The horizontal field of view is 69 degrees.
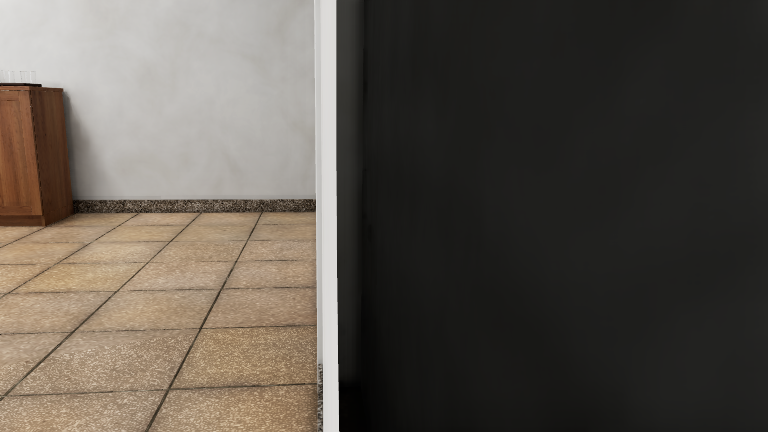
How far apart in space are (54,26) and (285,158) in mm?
1601

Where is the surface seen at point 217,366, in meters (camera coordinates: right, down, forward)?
(-0.472, 0.427, 1.578)

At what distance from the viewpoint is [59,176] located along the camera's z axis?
3.441m

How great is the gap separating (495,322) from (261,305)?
5.989 feet

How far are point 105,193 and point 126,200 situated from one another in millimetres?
140

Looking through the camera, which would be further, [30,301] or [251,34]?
[251,34]

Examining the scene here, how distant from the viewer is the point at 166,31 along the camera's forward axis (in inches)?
137.54

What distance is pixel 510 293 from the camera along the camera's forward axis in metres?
0.299

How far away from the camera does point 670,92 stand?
0.161 m

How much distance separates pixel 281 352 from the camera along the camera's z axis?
65.86 inches

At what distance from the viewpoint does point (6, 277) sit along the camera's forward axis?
91.61 inches

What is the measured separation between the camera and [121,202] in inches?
144.07

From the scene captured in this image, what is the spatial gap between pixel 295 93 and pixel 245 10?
1.943 ft

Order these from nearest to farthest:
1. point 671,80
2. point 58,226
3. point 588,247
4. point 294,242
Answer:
point 671,80, point 588,247, point 294,242, point 58,226

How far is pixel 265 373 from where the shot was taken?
5.060 ft

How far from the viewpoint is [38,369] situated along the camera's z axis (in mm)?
1544

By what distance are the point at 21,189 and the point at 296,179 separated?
1.598m

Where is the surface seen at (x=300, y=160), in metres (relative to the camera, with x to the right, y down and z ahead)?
(-0.562, -0.374, 3.746)

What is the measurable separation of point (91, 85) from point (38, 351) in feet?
7.770

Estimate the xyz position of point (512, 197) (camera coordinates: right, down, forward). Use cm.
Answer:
(6.8, -1.0, 29.5)

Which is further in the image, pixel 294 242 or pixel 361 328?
pixel 294 242

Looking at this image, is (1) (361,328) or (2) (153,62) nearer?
(1) (361,328)

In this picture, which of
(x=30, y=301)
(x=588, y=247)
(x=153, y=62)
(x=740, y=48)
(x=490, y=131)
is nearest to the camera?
(x=740, y=48)
